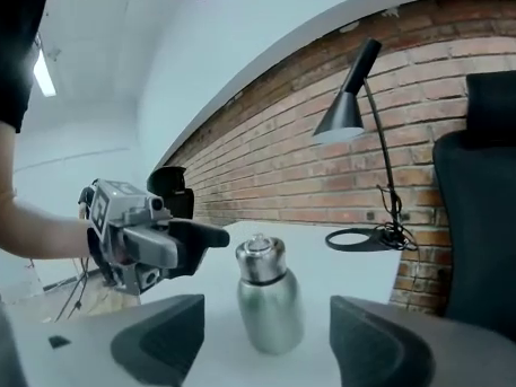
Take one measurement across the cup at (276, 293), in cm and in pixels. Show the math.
True size: about 6.1 cm
Edges: (238, 298), (298, 291)
Size in the image = sqrt((298 - 238)^2 + (298 - 291)^2) = 60 px
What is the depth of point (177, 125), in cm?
116.9
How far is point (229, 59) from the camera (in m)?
0.62
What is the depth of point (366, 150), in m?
0.48
